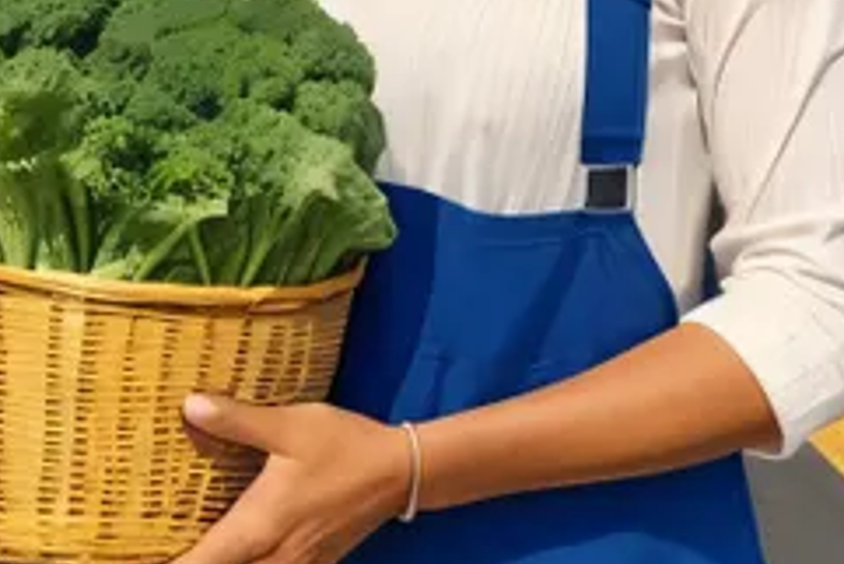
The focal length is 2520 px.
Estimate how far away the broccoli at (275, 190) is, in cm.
152.7
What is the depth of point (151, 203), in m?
1.545
